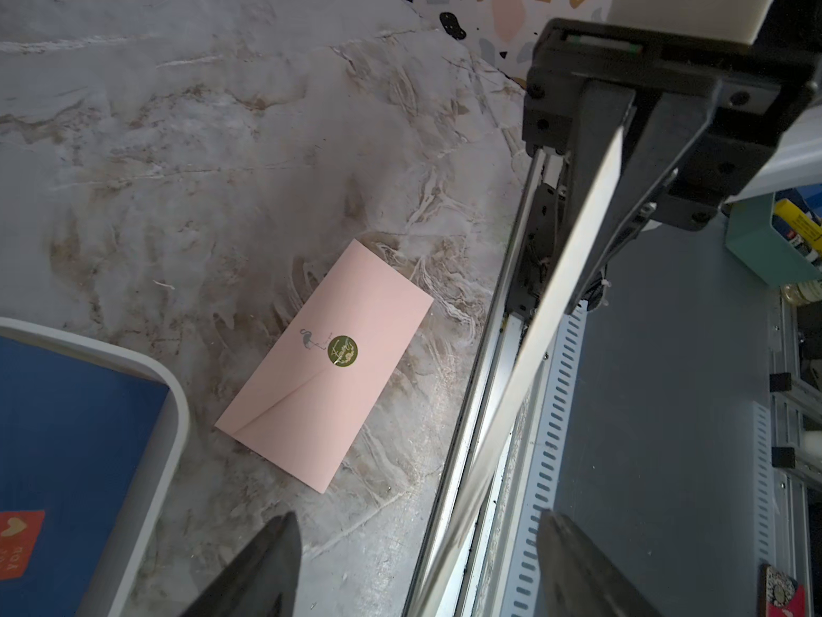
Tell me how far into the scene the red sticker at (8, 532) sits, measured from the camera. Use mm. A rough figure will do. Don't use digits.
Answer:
Two hundred eighteen millimetres.
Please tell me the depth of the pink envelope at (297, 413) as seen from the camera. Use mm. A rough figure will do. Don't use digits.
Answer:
Three hundred thirty-one millimetres.
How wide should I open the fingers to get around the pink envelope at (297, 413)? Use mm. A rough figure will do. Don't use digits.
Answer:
One hundred nine millimetres.
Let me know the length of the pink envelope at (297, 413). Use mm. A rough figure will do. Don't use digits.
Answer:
Two hundred sixteen millimetres.
